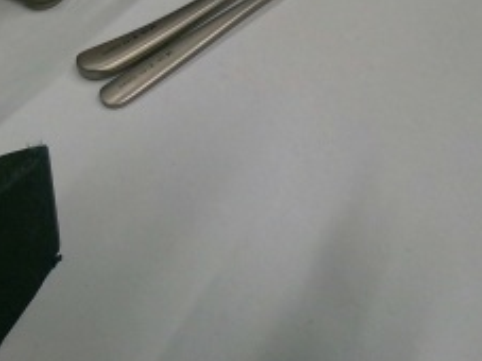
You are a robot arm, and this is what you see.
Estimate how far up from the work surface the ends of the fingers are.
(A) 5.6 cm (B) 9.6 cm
A
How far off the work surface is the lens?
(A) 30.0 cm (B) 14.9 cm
B
